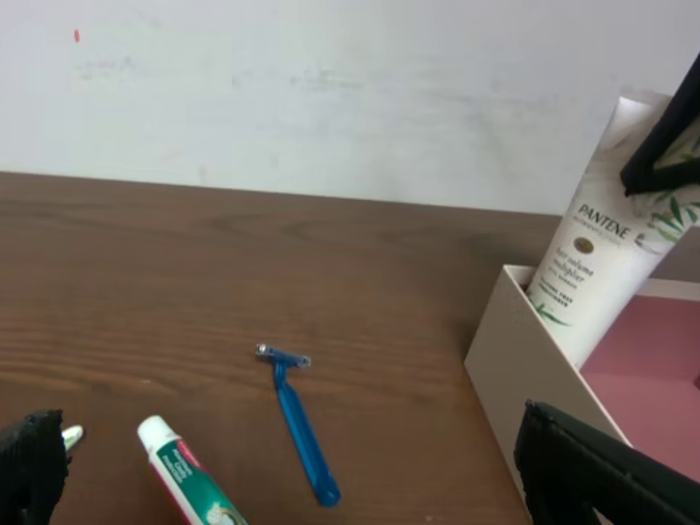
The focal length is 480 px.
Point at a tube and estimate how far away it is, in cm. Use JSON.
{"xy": [188, 496], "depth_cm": 23.7}
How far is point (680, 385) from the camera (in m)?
0.368
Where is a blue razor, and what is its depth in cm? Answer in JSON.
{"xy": [283, 359], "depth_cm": 35.0}
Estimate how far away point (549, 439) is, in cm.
8.4
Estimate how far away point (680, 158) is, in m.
0.222
